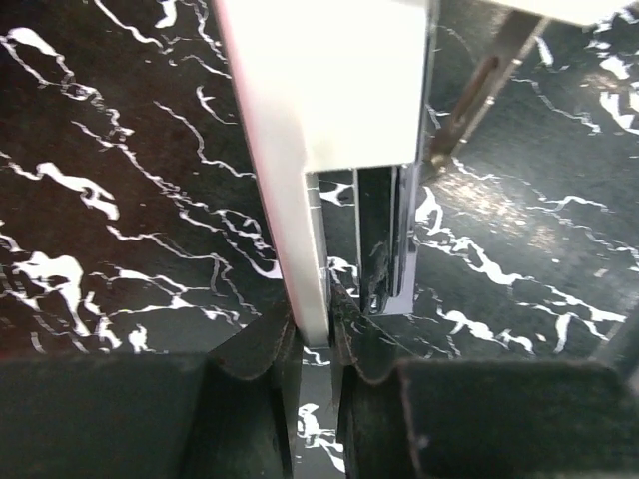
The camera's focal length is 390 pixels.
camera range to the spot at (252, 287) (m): 0.22
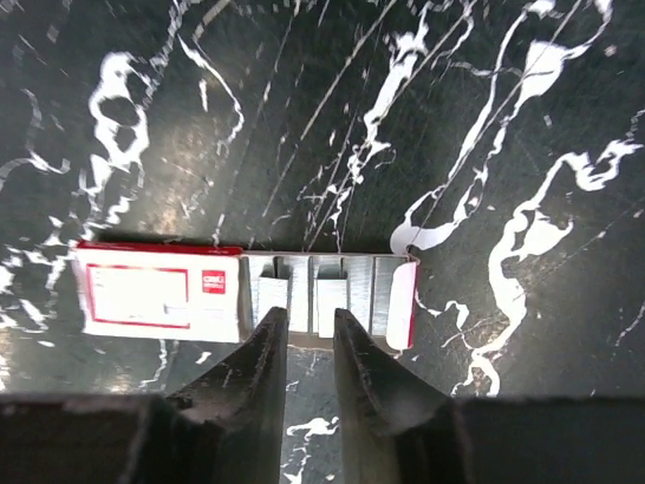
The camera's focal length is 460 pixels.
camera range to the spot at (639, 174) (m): 0.17
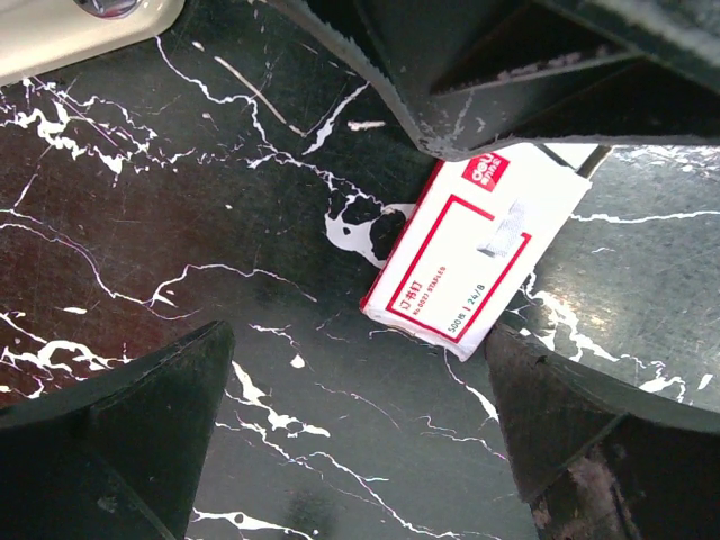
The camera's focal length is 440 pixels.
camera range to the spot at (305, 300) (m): 0.16
